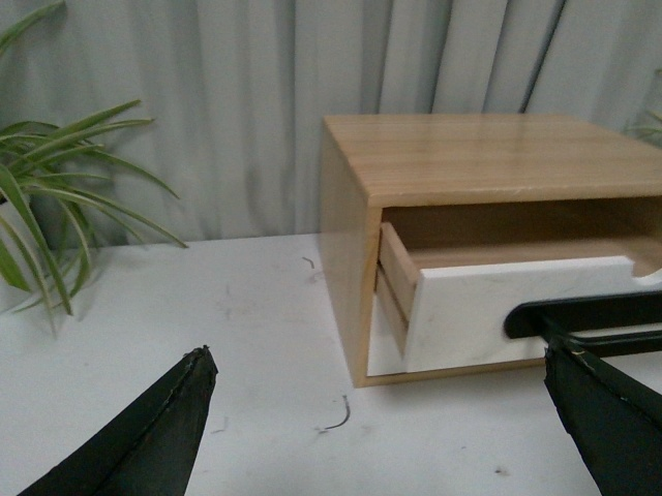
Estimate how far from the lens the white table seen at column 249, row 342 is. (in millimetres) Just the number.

468

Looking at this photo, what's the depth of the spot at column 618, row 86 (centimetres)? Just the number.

63.4

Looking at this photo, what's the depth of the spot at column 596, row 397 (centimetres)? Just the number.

8.3

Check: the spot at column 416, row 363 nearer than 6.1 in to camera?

No

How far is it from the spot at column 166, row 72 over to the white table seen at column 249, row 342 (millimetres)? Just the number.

350

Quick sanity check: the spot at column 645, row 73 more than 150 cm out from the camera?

No

